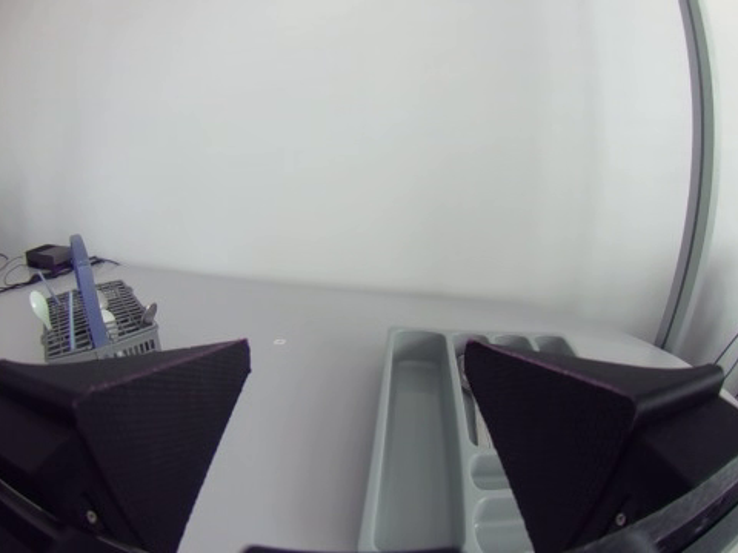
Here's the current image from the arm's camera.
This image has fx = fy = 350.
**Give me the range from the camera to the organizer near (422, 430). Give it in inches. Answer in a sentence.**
From the viewpoint of this photo, the organizer near (422, 430) is 15.1 in away.

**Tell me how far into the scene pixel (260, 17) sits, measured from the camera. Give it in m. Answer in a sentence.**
The range from the camera to pixel (260, 17) is 0.640 m.

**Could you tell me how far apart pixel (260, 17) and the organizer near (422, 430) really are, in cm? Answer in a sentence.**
From pixel (260, 17) to the organizer near (422, 430) it is 90.2 cm.

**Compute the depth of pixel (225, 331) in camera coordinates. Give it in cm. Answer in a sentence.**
Pixel (225, 331) is at a depth of 59.6 cm.

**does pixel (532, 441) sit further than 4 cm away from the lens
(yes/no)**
Yes.

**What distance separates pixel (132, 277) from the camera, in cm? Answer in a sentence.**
The camera sees pixel (132, 277) at a depth of 81.6 cm.

